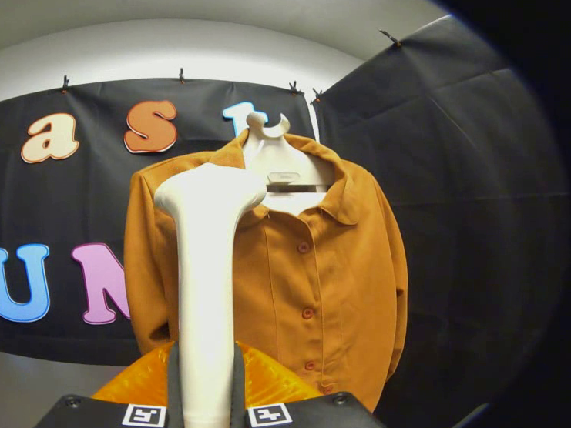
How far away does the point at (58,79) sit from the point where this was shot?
Roughly 0.60 m.
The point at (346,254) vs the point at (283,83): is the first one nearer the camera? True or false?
true
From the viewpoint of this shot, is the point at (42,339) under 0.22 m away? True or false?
false
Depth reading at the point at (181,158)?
About 0.32 m from the camera.
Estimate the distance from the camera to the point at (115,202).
The camera is 0.69 m from the point at (115,202).
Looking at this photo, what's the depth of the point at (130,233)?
Looks like 0.27 m.
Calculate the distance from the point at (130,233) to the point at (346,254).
That's roughly 0.30 m.
